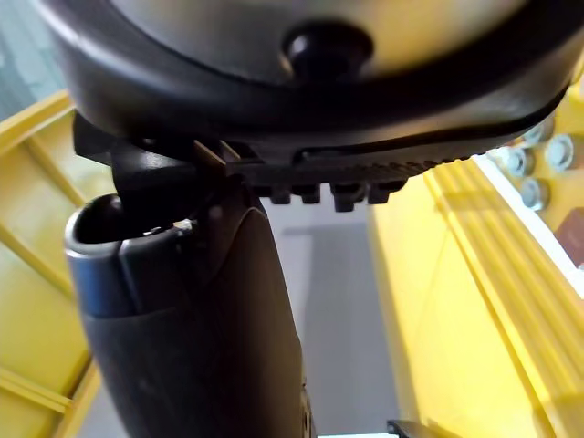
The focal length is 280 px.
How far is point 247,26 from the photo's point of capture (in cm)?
4.2

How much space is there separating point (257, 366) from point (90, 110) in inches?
2.65

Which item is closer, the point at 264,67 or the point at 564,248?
the point at 264,67

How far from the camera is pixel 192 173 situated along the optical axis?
0.061 m

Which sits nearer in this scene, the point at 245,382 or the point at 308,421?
the point at 245,382

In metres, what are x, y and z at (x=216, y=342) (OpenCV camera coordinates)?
(-0.018, 0.026, 0.060)

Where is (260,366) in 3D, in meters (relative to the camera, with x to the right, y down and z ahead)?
(-0.009, 0.036, 0.069)

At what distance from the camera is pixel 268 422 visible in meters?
0.073

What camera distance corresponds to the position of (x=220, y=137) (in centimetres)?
5.6

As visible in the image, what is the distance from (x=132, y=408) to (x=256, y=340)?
0.096ft

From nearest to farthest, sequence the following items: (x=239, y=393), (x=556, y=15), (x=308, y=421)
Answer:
(x=556, y=15) < (x=239, y=393) < (x=308, y=421)

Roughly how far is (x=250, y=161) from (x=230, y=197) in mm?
10

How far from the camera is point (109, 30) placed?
4.3 cm

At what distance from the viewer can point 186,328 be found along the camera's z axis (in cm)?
5.6

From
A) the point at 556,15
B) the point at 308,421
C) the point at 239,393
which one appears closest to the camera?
the point at 556,15

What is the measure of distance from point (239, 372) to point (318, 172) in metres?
0.052

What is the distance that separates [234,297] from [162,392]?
0.95 inches

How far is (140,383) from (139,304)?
0.019 m

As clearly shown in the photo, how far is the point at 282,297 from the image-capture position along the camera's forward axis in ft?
0.279

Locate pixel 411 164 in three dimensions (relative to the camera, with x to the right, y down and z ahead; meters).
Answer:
(0.029, -0.015, 0.069)

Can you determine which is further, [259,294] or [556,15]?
[259,294]

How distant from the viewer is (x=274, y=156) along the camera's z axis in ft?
0.205

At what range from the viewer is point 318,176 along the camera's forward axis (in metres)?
0.075
